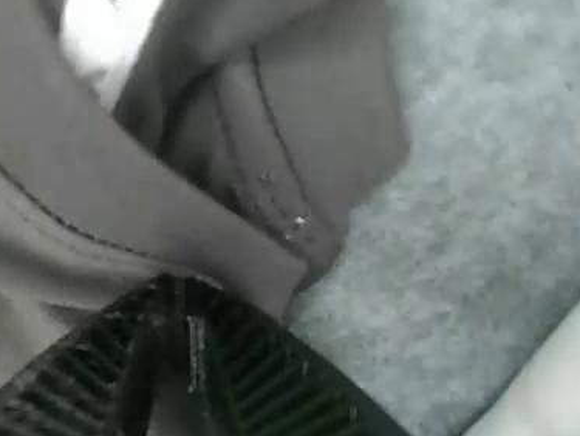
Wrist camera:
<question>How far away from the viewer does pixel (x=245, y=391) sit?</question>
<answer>It's roughly 0.103 m from the lens.</answer>
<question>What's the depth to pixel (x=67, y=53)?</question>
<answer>Around 0.107 m.</answer>
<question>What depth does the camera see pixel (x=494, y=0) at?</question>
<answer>Roughly 0.112 m from the viewpoint.</answer>
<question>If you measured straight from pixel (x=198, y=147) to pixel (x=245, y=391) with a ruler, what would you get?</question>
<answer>Roughly 0.042 m in a straight line.</answer>
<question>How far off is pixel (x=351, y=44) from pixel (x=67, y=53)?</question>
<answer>approx 0.045 m</answer>
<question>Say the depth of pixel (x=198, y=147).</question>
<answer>Maybe 0.118 m.</answer>
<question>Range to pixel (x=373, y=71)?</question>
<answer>Somewhere near 0.115 m.</answer>
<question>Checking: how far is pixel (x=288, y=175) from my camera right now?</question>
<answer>It's roughly 0.117 m from the lens.</answer>
